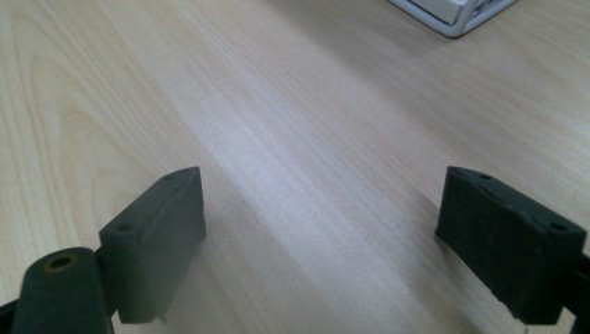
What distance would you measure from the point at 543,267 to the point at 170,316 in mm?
92

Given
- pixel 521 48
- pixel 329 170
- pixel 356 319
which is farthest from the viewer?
pixel 521 48

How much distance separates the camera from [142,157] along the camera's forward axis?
0.115 metres

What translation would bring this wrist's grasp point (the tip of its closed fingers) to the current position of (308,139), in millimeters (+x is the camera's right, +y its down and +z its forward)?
(-3, -17, 6)

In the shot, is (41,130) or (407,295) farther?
(41,130)

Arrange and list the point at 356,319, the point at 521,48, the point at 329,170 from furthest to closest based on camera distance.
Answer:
1. the point at 521,48
2. the point at 329,170
3. the point at 356,319

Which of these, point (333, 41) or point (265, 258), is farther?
point (333, 41)

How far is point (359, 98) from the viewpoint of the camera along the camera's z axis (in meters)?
0.128

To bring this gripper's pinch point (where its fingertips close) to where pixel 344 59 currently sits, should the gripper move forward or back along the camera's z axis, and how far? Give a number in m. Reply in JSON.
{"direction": "forward", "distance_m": 0.027}

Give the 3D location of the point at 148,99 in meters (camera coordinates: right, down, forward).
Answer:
(-0.062, -0.029, 0.129)

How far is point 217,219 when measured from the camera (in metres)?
0.103

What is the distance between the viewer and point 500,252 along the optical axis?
0.208 feet

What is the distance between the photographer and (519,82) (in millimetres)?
132

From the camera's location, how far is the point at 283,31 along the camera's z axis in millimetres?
149

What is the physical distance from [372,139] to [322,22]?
0.239 ft

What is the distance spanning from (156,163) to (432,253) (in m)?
0.102

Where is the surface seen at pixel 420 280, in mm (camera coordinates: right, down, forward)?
(39, 35, 93)

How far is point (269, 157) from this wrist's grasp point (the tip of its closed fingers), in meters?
0.021

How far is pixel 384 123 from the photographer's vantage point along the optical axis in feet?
0.400

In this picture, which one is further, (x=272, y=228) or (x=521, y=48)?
(x=521, y=48)

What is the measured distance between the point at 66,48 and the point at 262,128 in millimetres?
109

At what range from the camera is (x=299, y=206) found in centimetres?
10.5

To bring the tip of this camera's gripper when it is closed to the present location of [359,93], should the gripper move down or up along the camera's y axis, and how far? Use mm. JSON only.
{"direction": "up", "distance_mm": 38}

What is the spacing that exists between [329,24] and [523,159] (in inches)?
4.12

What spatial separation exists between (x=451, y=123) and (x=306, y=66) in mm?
66

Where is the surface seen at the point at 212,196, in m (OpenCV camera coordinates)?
(-0.029, 0.011, 0.107)

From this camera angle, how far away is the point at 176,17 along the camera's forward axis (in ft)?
0.508
